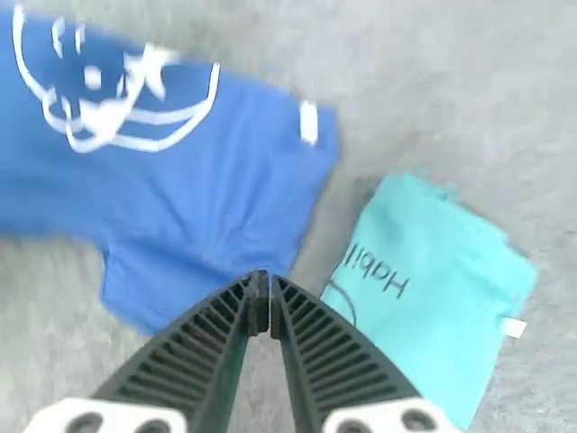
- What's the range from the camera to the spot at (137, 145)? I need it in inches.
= 11.6
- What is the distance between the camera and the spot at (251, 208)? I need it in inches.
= 12.5
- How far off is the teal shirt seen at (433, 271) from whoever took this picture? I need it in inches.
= 13.0
